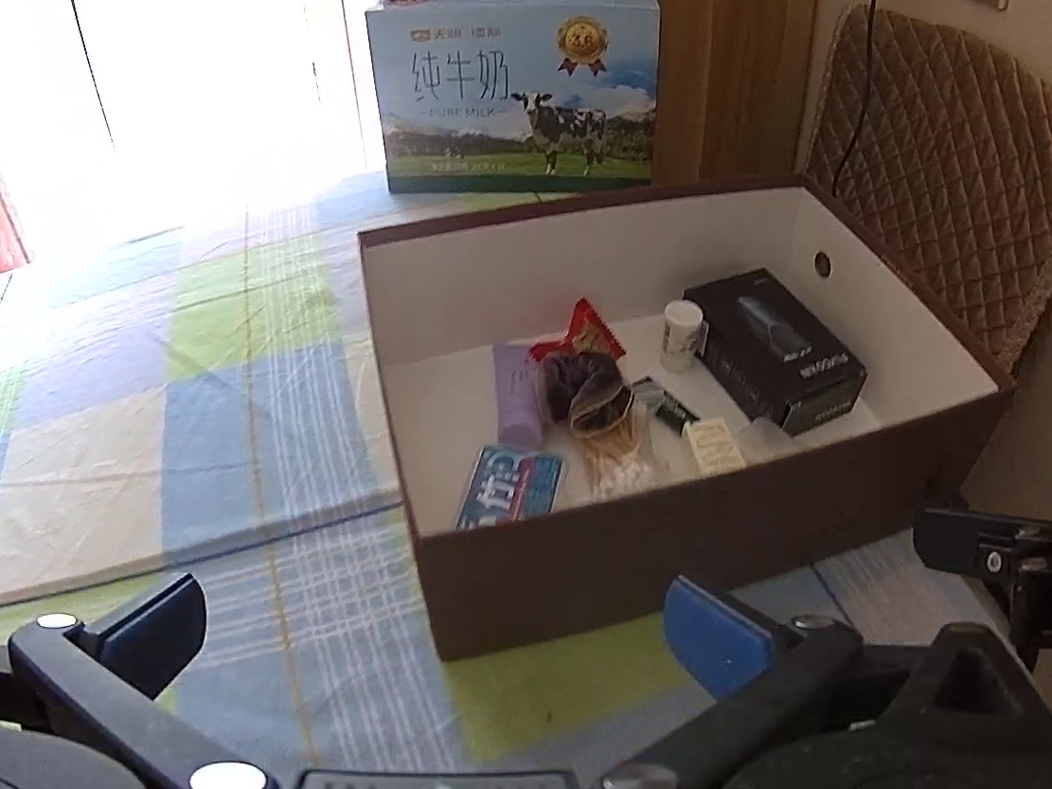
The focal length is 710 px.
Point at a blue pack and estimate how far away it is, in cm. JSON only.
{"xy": [509, 486], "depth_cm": 38.9}
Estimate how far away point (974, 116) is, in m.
0.56
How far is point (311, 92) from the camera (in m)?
1.62
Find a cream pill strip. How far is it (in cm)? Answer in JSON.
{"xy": [716, 443], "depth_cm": 37.7}
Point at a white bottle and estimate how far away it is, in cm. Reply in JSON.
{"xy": [683, 337], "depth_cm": 45.7}
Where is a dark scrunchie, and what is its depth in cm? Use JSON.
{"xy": [580, 389], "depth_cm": 42.4}
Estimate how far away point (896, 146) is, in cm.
68.2
